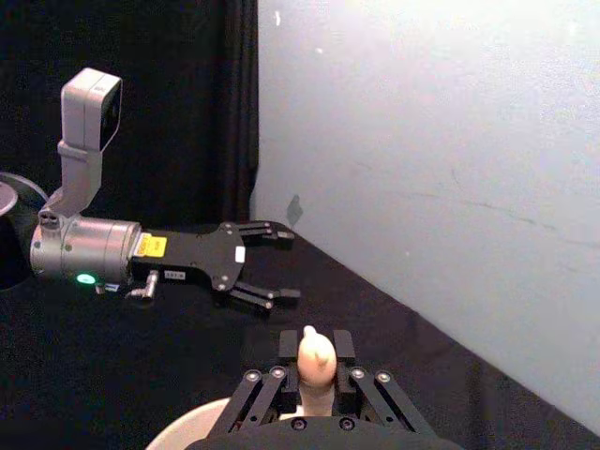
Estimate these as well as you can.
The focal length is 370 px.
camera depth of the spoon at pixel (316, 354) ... 5.6 inches
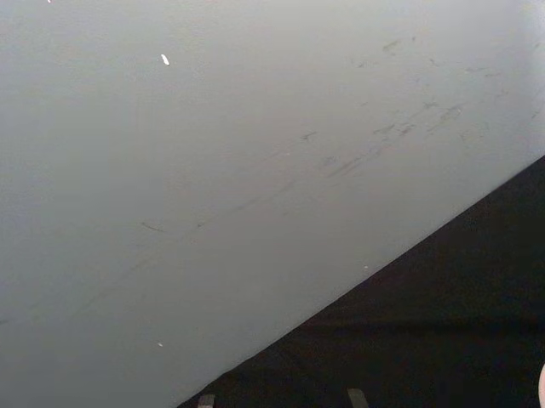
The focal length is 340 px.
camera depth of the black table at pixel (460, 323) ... 10.1 inches
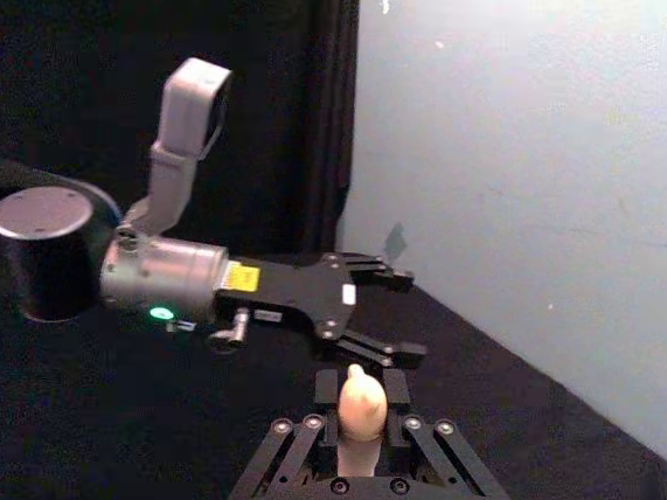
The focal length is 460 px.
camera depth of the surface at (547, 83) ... 20.0 inches
